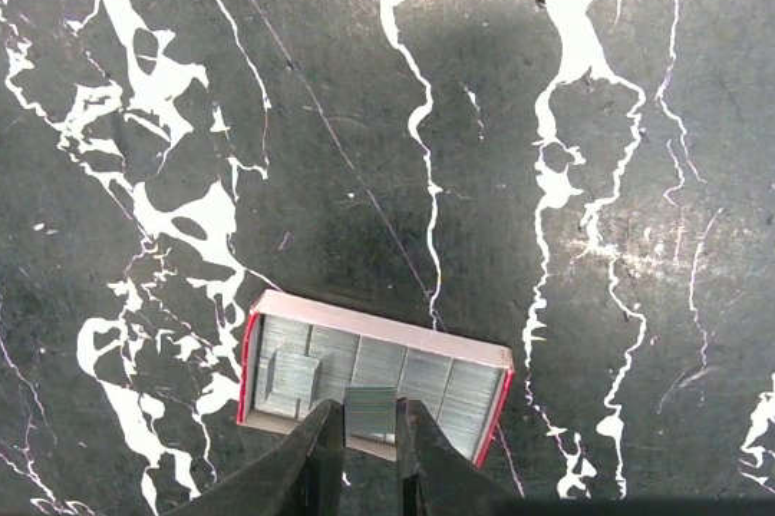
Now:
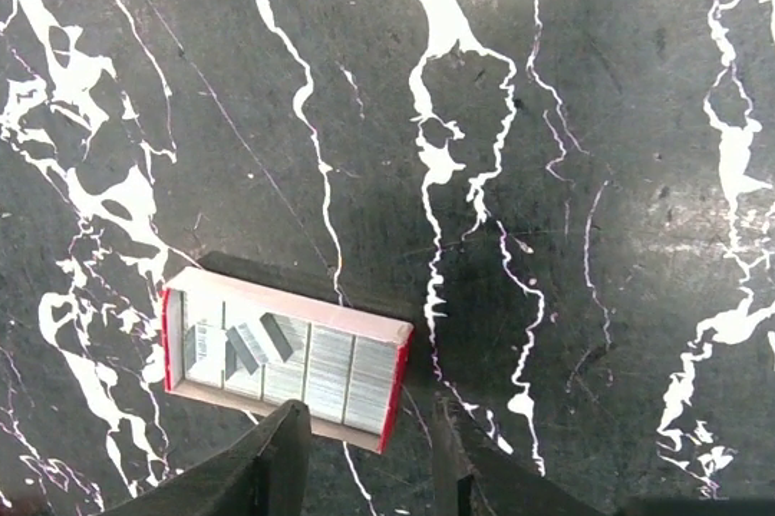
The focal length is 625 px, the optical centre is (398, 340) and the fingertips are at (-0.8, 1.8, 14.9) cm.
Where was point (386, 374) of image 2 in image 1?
[481, 399]
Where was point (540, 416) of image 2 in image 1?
[628, 437]
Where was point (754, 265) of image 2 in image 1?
out of view
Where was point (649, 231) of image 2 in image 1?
[756, 257]
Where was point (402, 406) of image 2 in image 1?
[489, 432]
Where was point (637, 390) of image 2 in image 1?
[727, 410]
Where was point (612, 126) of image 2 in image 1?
[731, 157]
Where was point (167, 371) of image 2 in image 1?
[239, 402]
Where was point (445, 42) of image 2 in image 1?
[577, 68]
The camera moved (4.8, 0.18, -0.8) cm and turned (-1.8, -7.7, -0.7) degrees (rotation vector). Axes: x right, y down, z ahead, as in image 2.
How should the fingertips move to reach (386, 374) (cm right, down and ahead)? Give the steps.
Match in image 1: (481, 399)
Lens distortion: small
Corrected for the turn = (481, 399) rotated by (1.8, 7.7, 0.7) degrees = (568, 382)
Shift in x = 568 - 386 = 182 px
Pixels from centre = 568 - 398 = 170 px
Depth = (focal length × move right - pixels from centre × move ahead) / shift = (625 × 4.8 - 170 × (-0.8)) / 182 = (3000 - (-136)) / 182 = 3136 / 182 = 17.2 cm
Right of the camera = (x - centre x) × depth / focal length = (386 - 398) × 17.2 / 625 = -0.3 cm
Down from the camera = (y - centre y) × depth / focal length = (374 - 340) × 17.2 / 625 = 0.9 cm
Offset = (right, down, depth) - fingertips = (-0.3, 0.9, 17.2) - (-0.8, 1.8, 14.9) = (0.5, -0.9, 2.3) cm
If I closed now, would that point be between the fingertips? no
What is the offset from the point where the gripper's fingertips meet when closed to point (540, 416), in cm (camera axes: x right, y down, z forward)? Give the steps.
Match in image 1: (628, 437)
Lens distortion: small
Corrected for the turn = (628, 437) rotated by (1.8, 7.7, 0.7) degrees = (726, 426)
Shift in x = 726 - 540 = 186 px
Pixels from centre = 726 - 398 = 328 px
Depth = (focal length × move right - pixels from centre × move ahead) / shift = (625 × 4.8 - 328 × (-0.8)) / 186 = (3000 - (-262.4)) / 186 = 3262.4 / 186 = 17.5 cm
Right of the camera = (x - centre x) × depth / focal length = (540 - 398) × 17.5 / 625 = 4.0 cm
Down from the camera = (y - centre y) × depth / focal length = (416 - 340) × 17.5 / 625 = 2.1 cm
Offset = (right, down, depth) - fingertips = (4.0, 2.1, 17.5) - (-0.8, 1.8, 14.9) = (4.8, 0.3, 2.6) cm
If I closed now, would that point be between the fingertips? no
